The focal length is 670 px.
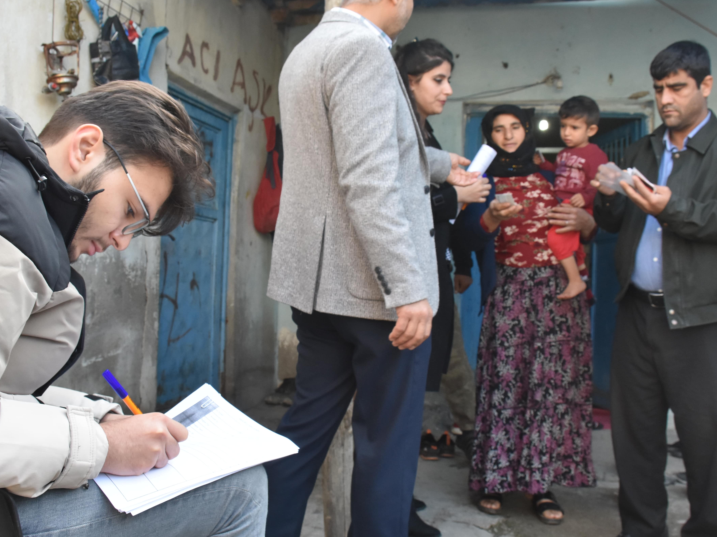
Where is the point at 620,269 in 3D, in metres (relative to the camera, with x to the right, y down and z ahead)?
(1.05, 0.00, 2.74)

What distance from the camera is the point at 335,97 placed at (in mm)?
1793

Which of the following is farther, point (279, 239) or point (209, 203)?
point (209, 203)

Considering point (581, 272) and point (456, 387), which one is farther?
point (456, 387)

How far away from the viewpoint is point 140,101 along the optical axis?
1189 mm

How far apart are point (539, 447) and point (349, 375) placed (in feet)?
4.40

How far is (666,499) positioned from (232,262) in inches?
123

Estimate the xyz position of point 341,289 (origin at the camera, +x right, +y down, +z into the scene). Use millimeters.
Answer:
(-49, 57, 1848)

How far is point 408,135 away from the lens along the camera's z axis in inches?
75.2

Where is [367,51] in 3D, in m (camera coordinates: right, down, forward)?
(0.02, -0.59, 1.79)

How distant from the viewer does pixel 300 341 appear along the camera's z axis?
2.11 meters

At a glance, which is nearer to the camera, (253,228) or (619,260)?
(619,260)

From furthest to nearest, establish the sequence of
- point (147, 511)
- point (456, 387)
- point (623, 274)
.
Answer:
point (456, 387)
point (623, 274)
point (147, 511)

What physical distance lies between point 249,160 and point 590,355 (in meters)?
2.86

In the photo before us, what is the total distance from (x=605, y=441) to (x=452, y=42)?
303 cm

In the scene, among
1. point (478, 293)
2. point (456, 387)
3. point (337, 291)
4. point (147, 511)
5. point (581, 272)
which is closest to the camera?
point (147, 511)

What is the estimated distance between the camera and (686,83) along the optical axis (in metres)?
2.53

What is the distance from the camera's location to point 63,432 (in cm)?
97

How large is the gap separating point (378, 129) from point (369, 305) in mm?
475

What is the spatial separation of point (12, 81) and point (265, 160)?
2707mm

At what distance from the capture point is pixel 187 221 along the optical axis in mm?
1491

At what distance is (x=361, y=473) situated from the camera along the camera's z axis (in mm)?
1881

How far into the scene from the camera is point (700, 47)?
8.31 ft
